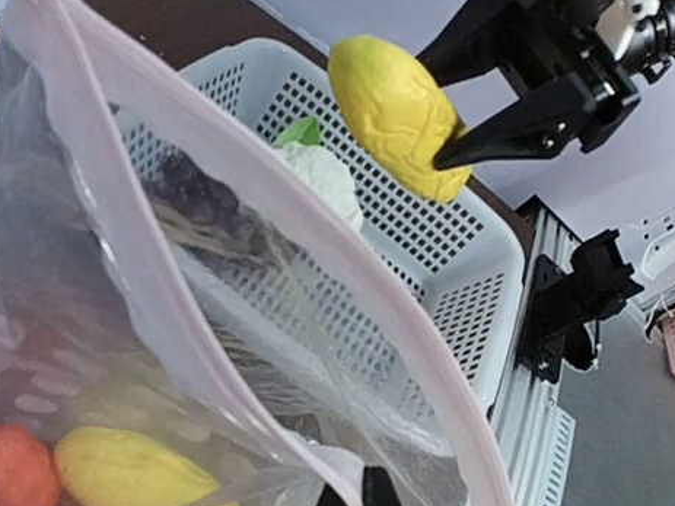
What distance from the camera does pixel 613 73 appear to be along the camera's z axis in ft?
0.645

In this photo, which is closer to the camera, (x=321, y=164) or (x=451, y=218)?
(x=321, y=164)

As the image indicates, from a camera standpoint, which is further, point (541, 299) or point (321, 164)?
point (541, 299)

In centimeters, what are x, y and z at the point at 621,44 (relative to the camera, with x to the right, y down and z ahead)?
(13.9, -10.1, 19.7)

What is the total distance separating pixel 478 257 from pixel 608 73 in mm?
303

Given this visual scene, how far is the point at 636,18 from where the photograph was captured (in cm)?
20.0

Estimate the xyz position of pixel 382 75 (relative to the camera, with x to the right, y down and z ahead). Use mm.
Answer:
(18, -73, 192)

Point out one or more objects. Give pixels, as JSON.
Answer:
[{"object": "zipper strip", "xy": [298, 207]}]

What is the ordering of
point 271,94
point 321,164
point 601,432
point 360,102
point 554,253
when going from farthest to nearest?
point 554,253
point 601,432
point 271,94
point 321,164
point 360,102

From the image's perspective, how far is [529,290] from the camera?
612 mm

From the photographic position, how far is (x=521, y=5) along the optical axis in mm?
207

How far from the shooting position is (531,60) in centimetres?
23.7

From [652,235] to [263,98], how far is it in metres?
0.439

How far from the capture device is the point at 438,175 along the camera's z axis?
0.773 ft

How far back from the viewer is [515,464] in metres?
0.459

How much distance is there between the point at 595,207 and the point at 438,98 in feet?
2.065

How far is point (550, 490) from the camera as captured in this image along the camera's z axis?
459 millimetres

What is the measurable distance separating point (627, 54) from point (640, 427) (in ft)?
1.972
